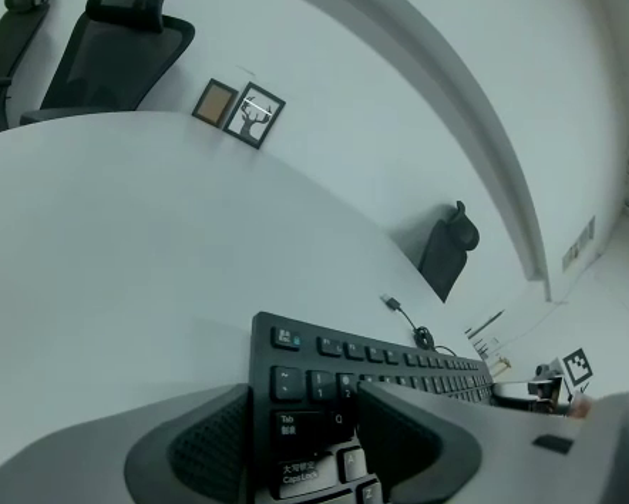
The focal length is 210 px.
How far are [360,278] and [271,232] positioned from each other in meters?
0.15

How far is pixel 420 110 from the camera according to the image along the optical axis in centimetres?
77.1

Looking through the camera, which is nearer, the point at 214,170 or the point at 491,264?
the point at 214,170

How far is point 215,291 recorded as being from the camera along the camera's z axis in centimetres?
13.3

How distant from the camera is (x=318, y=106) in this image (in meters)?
0.73

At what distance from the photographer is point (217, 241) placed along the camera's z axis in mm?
178

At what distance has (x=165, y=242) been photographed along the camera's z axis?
138mm

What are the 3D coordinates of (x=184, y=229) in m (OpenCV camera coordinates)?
(-0.107, -0.021, 0.162)

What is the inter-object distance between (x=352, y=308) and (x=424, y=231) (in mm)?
1020

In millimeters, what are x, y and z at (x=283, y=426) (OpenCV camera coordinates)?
(-12, 70, 69)

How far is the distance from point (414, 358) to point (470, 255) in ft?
4.69

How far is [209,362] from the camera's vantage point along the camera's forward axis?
0.09 m

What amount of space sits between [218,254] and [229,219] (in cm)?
6.8

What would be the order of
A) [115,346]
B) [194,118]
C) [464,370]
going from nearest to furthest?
1. [115,346]
2. [464,370]
3. [194,118]

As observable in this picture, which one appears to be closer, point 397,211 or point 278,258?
point 278,258

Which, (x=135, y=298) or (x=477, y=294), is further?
(x=477, y=294)

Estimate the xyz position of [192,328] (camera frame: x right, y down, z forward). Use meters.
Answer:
(-0.066, 0.040, 0.100)

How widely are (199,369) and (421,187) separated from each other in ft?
3.57

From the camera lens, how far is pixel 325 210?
21.74 inches

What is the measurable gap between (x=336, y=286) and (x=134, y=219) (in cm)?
21.1

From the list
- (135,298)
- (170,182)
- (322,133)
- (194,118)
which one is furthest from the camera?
(322,133)

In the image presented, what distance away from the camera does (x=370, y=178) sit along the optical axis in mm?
900

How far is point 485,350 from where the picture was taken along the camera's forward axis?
5.845ft
